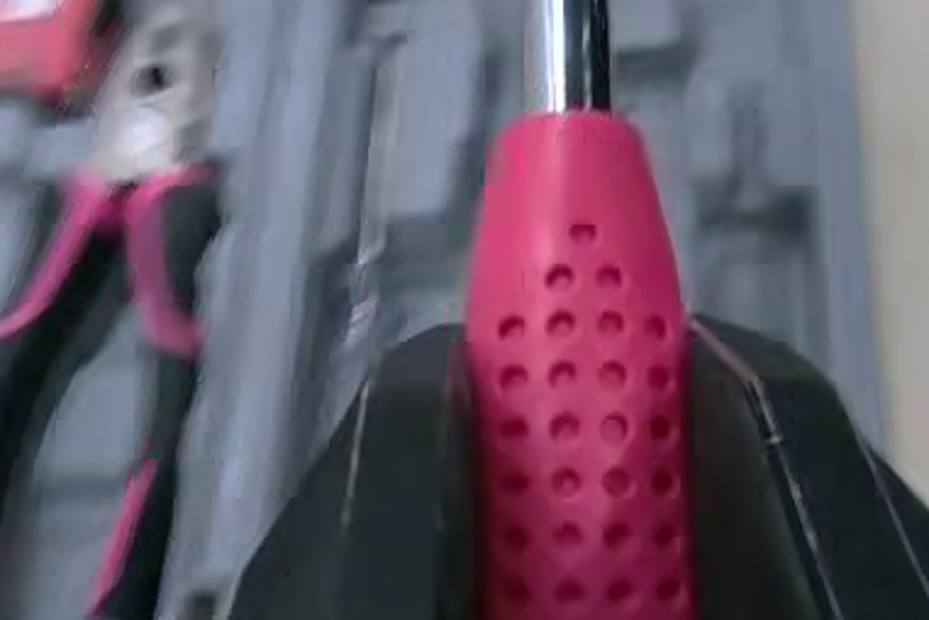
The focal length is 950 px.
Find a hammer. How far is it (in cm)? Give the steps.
Location: (574, 562)
Endpoints: (467, 345), (684, 339)
Size in pixels = sqrt((684 - 467)**2 + (345 - 339)**2) = 217 px
Actual size ~ 2.0 cm
Distance from the camera = focal length * actual size / size in pixels = 950 * 2.0 / 217 = 8.8 cm
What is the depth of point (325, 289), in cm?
20.7
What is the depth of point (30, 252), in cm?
22.5
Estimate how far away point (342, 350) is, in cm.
20.5
